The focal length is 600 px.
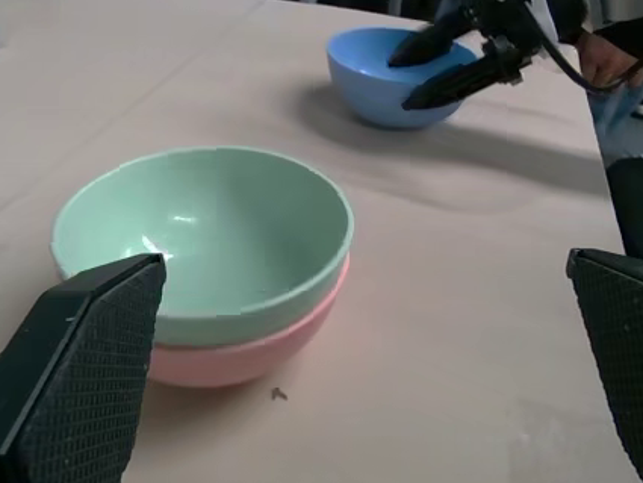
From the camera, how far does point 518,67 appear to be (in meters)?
0.425

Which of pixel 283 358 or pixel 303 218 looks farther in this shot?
pixel 303 218

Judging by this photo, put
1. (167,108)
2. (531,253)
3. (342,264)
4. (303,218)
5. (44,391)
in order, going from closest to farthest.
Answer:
(44,391)
(342,264)
(303,218)
(531,253)
(167,108)

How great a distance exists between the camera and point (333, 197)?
0.299m

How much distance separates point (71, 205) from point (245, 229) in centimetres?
9.4

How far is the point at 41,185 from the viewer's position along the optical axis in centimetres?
40.7

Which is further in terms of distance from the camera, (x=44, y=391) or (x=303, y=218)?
(x=303, y=218)

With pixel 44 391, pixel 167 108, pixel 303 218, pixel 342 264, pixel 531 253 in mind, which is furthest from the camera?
pixel 167 108

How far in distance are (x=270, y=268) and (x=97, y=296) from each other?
0.246m

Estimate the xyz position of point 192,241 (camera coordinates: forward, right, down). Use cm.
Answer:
(33.5, -7.2, 0.0)

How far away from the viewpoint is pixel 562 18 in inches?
16.29

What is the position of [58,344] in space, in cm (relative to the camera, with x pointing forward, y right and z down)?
(6.8, -3.0, 1.2)

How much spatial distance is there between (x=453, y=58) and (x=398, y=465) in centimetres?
35.5

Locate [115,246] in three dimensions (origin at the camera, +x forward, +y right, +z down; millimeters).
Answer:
(306, -105, 2)

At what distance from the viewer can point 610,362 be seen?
3.57 inches

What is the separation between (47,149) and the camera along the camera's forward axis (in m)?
0.445

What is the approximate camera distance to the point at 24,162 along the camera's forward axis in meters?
0.428

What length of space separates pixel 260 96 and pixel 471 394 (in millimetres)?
342

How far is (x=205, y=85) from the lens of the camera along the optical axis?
0.547 meters

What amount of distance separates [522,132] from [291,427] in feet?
1.176

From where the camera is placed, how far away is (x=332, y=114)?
0.519 meters

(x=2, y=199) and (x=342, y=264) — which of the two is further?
(x=2, y=199)

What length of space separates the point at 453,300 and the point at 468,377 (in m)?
0.054
